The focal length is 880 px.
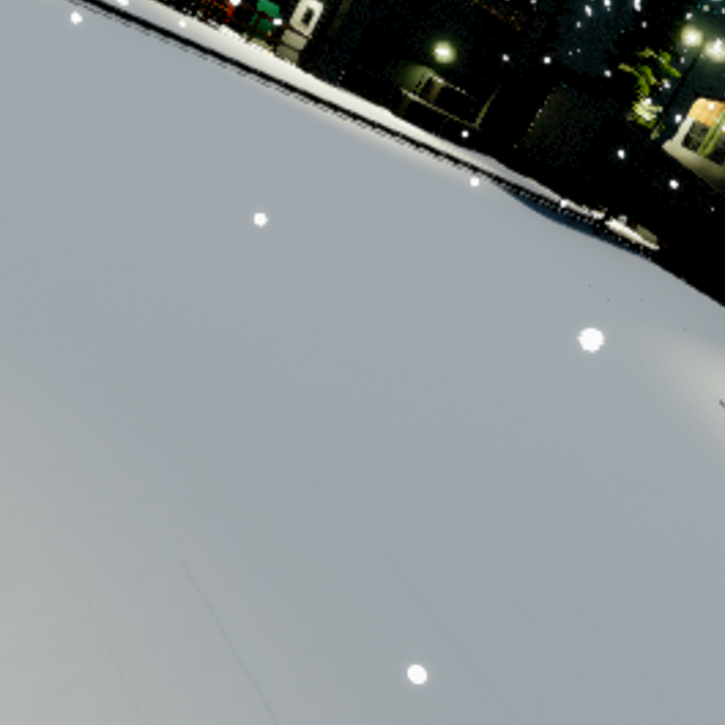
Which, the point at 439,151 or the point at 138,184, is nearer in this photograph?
the point at 138,184

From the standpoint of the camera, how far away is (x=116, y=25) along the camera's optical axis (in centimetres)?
2026

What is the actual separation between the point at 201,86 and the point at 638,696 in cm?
1596

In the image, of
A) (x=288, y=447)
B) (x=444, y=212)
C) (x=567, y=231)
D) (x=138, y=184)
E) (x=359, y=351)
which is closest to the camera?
(x=288, y=447)

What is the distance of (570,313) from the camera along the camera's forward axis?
52.1ft

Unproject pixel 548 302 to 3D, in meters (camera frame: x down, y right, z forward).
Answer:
(-1.15, 3.48, 15.82)

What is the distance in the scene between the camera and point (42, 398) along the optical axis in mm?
5695

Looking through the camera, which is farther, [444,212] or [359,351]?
[444,212]

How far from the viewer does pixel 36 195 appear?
8.64m

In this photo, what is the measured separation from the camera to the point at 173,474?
5.59 m

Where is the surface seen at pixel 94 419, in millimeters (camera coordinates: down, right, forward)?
(303, -1565, 5739)

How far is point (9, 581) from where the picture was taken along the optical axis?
4.30m

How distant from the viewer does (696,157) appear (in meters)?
40.8

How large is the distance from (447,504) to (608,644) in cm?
153

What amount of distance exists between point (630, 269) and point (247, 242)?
19675mm

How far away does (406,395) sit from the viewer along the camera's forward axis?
8.44 metres

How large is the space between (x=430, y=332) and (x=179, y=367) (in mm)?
4399

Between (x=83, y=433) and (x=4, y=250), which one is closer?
(x=83, y=433)

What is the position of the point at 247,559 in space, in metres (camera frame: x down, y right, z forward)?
(1.05, -0.58, 5.18)

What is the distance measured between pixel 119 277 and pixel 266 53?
23.4m

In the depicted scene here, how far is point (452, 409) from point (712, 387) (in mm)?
9501

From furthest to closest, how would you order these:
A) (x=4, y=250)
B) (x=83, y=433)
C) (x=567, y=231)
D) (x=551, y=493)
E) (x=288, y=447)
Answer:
(x=567, y=231) > (x=551, y=493) > (x=4, y=250) > (x=288, y=447) > (x=83, y=433)

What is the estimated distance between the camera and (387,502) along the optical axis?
21.2 ft
